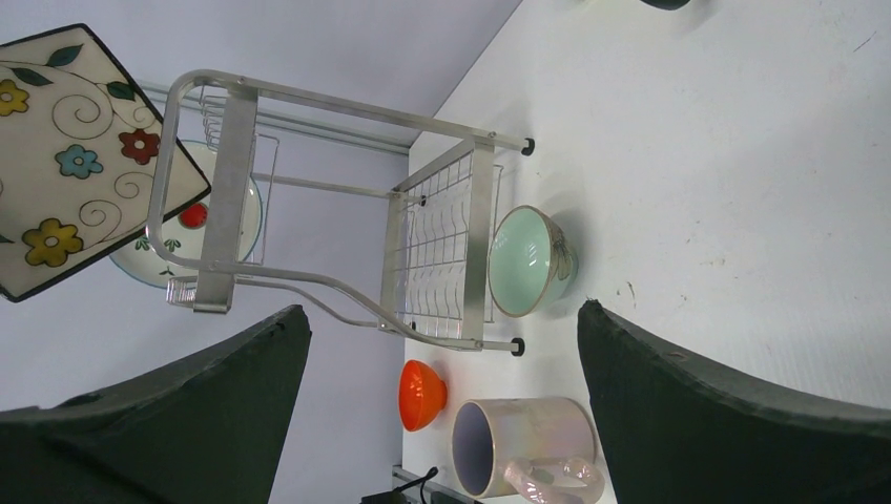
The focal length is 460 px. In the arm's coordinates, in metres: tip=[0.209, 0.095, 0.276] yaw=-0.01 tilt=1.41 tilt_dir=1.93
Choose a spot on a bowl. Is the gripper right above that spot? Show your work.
Bowl: at (533, 261)
Going straight down, the gripper lands at: (870, 342)
Gap right in the image ≈ -0.277 m
Gap up in the image ≈ 0.115 m
Image right, in the arm's axes = (cos(yaw), sin(yaw)) = (cos(-0.01), sin(-0.01)) = (1.000, -0.010)
Image up, in the arm's axes = (-sin(yaw), cos(yaw)) = (0.010, 1.000)
Move = gap right × image right + gap up × image up = -0.277 × (1.000, -0.010) + 0.115 × (0.010, 1.000) = (-0.276, 0.118) m
Goal = tip + move = (0.209, 0.095) + (-0.276, 0.118) = (-0.067, 0.213) m
Length of the move = √((-0.276)² + 0.118²) = 0.300 m
Lined up (within 0.02 m)? 0.300 ≥ 0.02, so no
